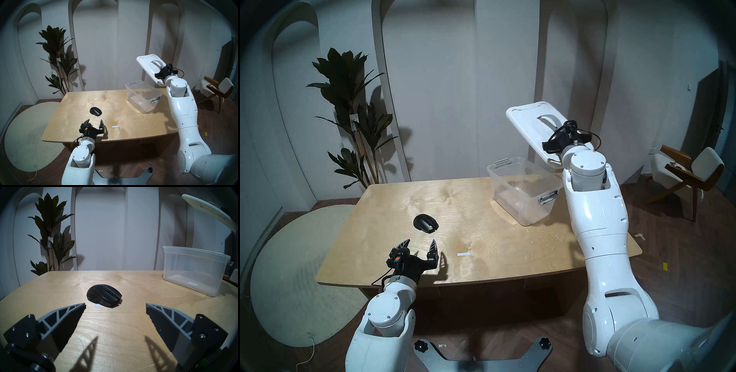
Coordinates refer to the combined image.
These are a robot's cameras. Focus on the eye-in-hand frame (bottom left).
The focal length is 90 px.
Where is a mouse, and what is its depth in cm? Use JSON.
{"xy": [104, 295], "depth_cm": 23.5}
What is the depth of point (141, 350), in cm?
12.9
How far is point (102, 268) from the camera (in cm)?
157.3
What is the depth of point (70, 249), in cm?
123.6
